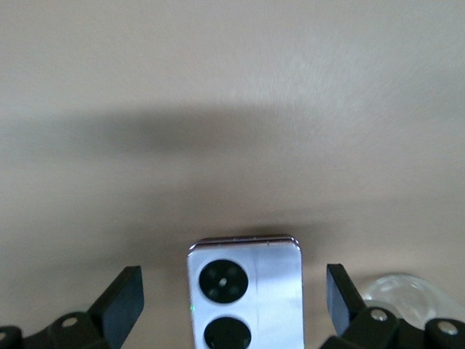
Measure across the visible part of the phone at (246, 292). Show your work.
Physical size ≈ 7.3 cm
Edge pixels: (190, 294), (302, 291)
Size in the image = √((302 − 190)² + (294 − 291)²) = 112 px
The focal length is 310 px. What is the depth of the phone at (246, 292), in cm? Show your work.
Distance from the camera = focal length × physical size ÷ size in the image = 310 × 7.3 ÷ 112 = 20.2 cm
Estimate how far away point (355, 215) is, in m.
0.213
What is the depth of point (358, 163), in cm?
20.9
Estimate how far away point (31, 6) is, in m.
0.189
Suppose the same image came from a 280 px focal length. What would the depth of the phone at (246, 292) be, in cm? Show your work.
Distance from the camera = focal length × physical size ÷ size in the image = 280 × 7.3 ÷ 112 = 18.2 cm
